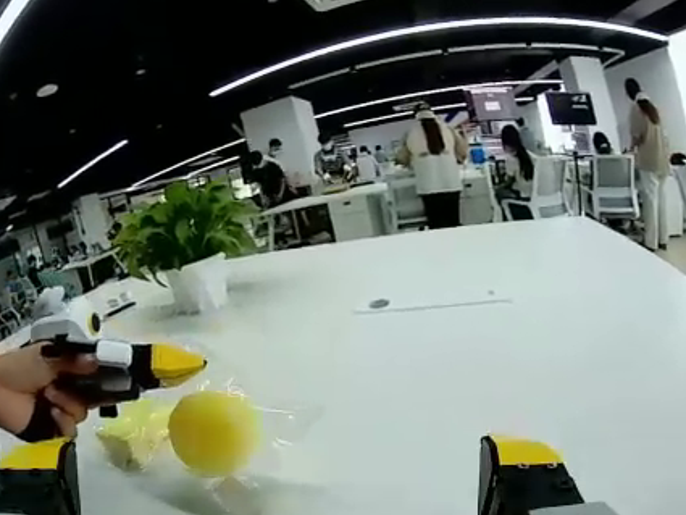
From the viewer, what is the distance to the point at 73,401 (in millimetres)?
216

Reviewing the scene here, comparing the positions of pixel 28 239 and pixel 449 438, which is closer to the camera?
pixel 449 438

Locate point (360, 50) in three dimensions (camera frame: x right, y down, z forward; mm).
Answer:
(388, -2985, 4279)

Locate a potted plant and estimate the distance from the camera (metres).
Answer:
[186, 234], 0.686 metres

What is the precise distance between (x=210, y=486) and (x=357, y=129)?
21.481 feet

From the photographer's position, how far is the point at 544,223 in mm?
966

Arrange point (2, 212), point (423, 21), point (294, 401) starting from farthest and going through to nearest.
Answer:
point (2, 212) → point (423, 21) → point (294, 401)

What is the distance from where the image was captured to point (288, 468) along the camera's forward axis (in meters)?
0.28

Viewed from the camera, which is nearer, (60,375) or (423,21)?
(60,375)

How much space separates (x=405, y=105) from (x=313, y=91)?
1.74 m

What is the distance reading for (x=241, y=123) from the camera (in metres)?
5.59

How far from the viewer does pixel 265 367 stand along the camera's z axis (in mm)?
483

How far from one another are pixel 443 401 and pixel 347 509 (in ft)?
0.54

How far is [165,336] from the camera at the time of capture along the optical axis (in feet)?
2.20

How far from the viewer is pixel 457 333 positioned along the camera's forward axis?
0.47 metres

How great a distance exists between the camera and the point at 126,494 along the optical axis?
0.24 meters

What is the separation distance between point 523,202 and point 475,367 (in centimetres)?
241.2

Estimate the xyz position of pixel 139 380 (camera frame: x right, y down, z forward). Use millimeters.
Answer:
(-178, 108, 248)

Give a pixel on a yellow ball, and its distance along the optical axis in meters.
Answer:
[213, 430], 0.232 meters
